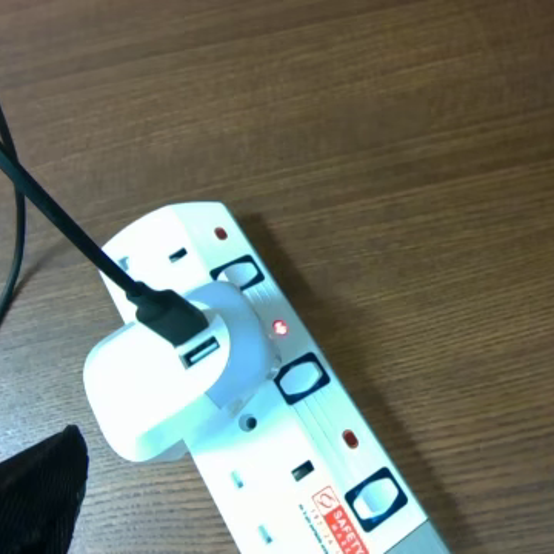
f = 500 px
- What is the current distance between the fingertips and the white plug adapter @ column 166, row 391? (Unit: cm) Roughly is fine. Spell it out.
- ten centimetres
